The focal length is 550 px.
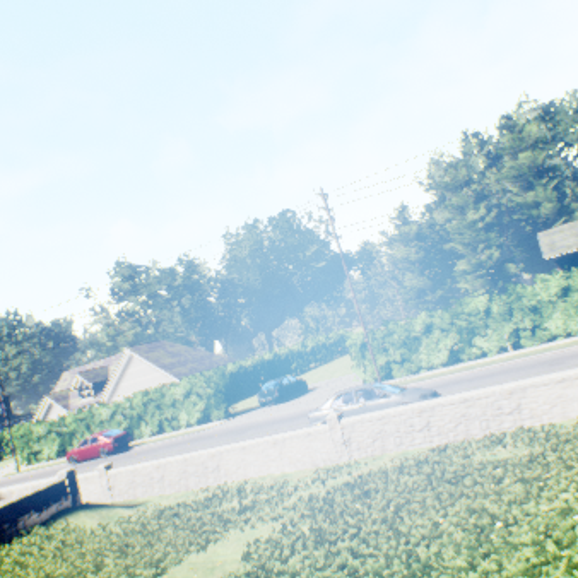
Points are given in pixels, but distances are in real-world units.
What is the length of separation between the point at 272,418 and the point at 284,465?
1429cm

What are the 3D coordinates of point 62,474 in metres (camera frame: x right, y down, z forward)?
(-7.57, 6.20, 18.81)

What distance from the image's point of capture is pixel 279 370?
61.6 m

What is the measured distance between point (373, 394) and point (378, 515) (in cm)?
1061

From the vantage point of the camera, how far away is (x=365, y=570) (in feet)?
22.7

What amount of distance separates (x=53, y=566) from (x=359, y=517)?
6.94 meters

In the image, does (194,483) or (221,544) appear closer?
(221,544)

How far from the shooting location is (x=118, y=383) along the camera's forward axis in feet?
183

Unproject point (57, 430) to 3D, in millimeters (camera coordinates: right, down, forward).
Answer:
(-19154, 11658, 46330)

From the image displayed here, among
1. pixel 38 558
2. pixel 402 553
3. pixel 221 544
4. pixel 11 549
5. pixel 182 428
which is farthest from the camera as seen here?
pixel 182 428

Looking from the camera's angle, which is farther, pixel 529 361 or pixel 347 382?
pixel 347 382

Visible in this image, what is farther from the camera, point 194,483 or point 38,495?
point 194,483

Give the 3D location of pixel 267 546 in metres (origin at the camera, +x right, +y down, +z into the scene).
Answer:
(-0.34, 4.26, 9.32)

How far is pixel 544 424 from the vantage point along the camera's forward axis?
14.1 meters

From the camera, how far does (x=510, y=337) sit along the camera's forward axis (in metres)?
29.6

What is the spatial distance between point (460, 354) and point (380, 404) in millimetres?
13142

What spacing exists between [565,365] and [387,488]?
13.8m

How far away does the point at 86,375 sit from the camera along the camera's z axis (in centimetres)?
5814

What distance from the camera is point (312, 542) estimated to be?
8791 millimetres

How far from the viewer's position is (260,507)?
13721 mm

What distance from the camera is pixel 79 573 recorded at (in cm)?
1051

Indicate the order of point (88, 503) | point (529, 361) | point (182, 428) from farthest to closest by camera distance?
point (182, 428) → point (529, 361) → point (88, 503)

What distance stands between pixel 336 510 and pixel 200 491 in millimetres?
9204
